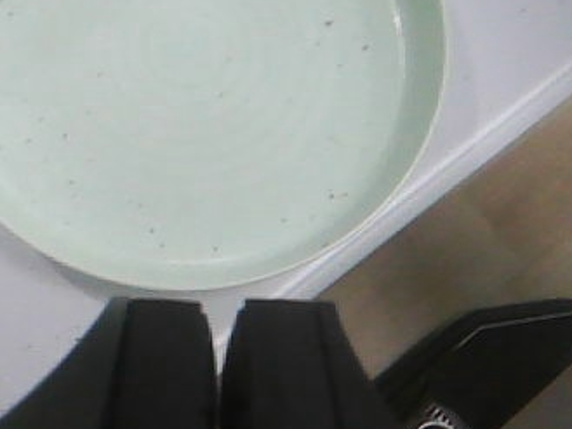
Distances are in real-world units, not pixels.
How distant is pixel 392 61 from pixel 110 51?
103mm

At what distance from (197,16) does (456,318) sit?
32.94 inches

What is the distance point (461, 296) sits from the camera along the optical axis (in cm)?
109.5

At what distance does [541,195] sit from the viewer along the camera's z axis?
3.826ft

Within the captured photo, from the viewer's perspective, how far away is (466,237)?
1114 millimetres

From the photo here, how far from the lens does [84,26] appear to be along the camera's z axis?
30.6 centimetres

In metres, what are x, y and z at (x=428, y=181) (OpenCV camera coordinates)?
(0.051, -0.012, 0.311)

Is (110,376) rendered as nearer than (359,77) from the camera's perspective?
Yes

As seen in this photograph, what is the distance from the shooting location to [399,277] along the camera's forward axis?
3.589ft

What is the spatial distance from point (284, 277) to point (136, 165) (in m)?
0.065

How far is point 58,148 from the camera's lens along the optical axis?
295 millimetres

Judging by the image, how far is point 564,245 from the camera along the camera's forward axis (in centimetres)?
115.2

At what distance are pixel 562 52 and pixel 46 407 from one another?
282 millimetres

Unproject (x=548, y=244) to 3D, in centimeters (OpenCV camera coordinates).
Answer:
(34.1, 3.7, 115.0)

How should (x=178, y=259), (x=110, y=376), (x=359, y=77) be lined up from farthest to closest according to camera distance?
(x=359, y=77), (x=178, y=259), (x=110, y=376)

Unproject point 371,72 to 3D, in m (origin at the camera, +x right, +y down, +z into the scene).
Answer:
(0.031, -0.052, 0.312)

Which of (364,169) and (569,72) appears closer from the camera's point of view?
(364,169)

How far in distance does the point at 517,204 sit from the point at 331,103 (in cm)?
90.1

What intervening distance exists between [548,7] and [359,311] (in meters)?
0.777

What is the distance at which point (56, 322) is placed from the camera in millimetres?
287

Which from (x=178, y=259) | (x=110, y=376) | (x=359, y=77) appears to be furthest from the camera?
(x=359, y=77)

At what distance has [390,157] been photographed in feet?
0.987
